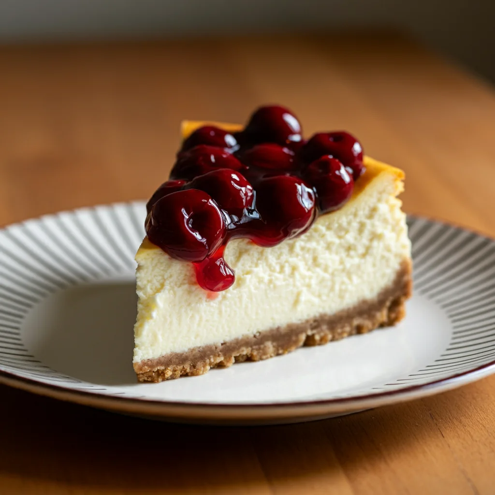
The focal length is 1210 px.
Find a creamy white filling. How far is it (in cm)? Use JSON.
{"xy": [276, 276], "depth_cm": 39.4}
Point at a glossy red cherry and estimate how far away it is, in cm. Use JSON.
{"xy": [186, 225], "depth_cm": 36.2}
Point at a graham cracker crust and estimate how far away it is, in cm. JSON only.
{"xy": [286, 334], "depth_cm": 40.1}
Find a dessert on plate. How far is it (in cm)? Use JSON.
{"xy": [266, 246], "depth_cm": 38.7}
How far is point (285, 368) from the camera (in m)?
0.388
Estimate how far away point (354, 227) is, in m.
0.405
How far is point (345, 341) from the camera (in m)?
0.409
